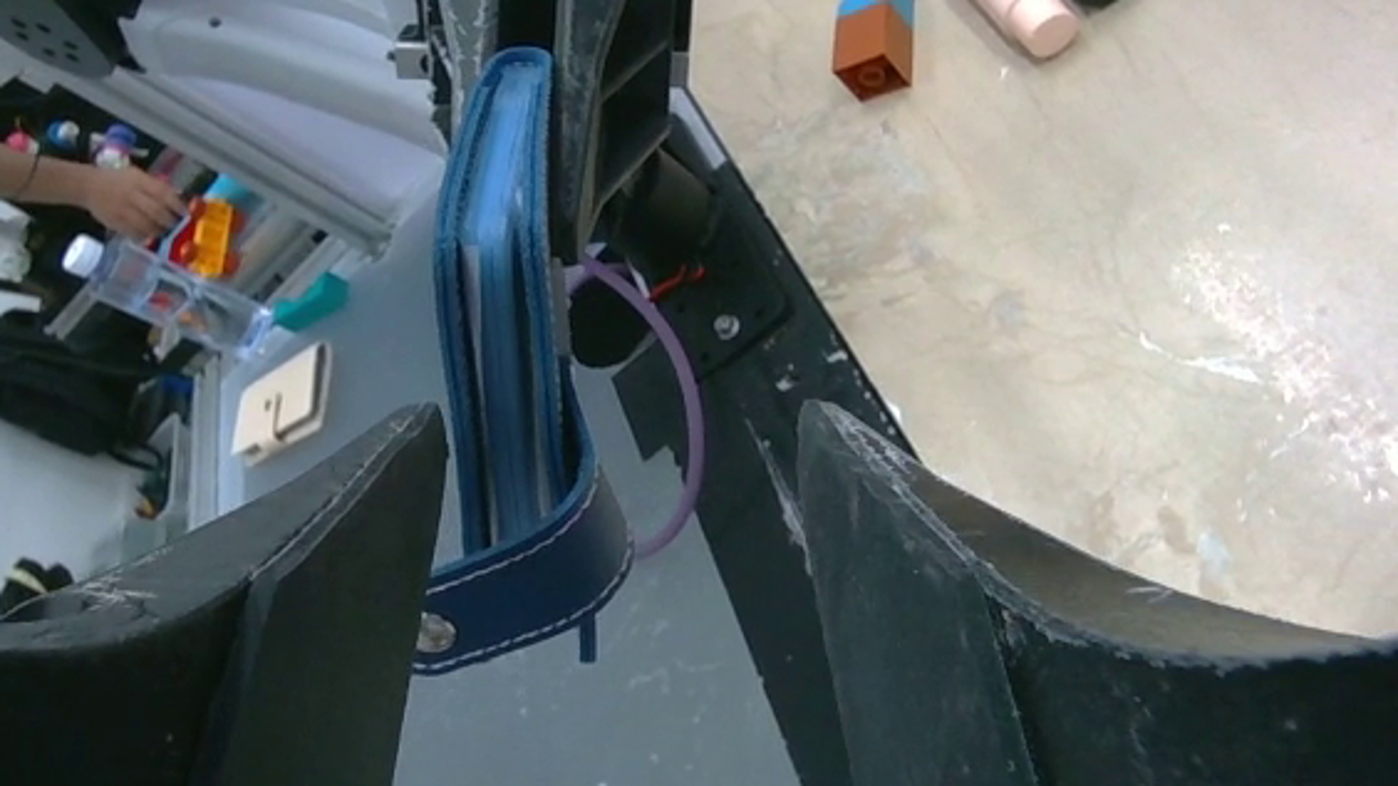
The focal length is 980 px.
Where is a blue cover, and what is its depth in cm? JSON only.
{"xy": [546, 541], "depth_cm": 15.6}
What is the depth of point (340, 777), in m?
0.097
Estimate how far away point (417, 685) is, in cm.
58.0
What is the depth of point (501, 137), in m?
0.171
